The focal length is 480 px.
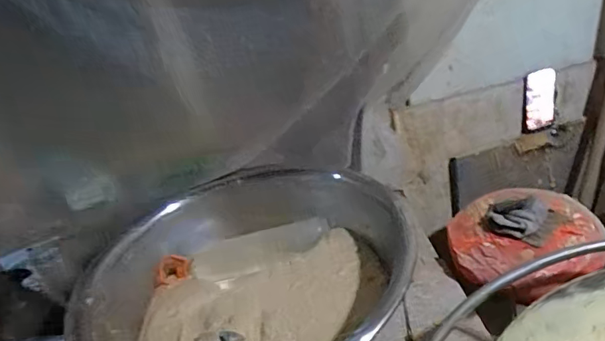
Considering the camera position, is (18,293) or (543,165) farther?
(543,165)

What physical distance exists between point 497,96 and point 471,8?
0.242 m

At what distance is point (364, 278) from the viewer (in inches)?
37.41

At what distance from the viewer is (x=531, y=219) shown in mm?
893

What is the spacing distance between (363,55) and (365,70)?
0.032m

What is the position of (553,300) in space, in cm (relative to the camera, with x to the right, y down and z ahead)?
(35.4, 18.3, 61.0)

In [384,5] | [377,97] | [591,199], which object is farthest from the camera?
[591,199]

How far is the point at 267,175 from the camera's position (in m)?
1.158

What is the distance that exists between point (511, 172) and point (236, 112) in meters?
0.727

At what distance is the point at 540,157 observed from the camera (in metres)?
1.211

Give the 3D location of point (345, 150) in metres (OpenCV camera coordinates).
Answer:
(0.104, -0.045, 1.115)

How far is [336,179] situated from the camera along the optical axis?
1089mm

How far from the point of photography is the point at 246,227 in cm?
115.8

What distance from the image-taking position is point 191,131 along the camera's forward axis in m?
1.135

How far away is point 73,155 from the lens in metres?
1.162

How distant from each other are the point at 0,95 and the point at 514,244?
41.63 inches

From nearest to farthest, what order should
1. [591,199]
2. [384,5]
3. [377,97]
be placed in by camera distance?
[384,5] → [377,97] → [591,199]

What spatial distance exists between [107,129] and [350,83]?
0.526 metres

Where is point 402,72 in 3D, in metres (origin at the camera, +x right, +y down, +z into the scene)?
(0.230, -0.220, 1.086)

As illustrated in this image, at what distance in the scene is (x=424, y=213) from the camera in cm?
130.4

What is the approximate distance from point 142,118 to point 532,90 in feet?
2.977

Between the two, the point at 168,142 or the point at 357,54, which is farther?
the point at 168,142
